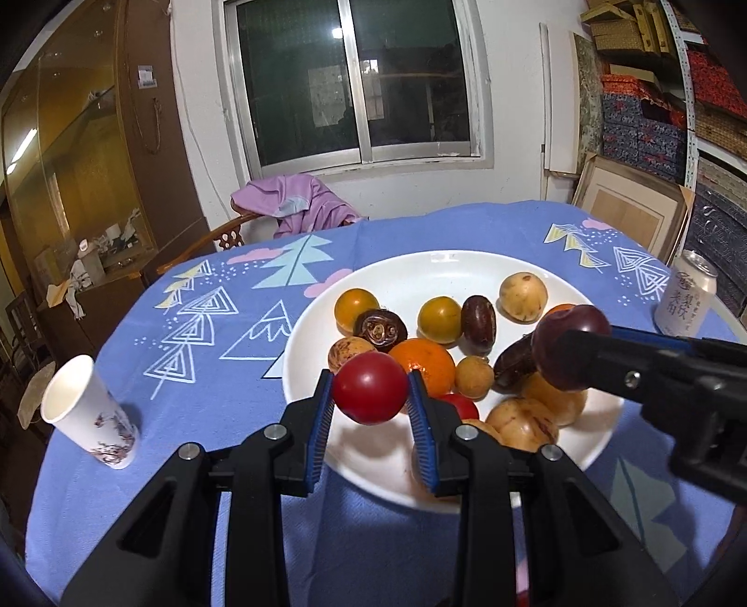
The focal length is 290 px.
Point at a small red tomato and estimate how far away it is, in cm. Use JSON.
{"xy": [369, 386], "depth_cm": 10.5}
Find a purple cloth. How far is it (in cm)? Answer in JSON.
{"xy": [302, 201], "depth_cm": 88.8}
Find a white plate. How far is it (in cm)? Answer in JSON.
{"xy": [372, 456], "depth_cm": 14.8}
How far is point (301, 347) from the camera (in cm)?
21.0
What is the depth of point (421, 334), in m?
0.22
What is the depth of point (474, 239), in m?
0.38
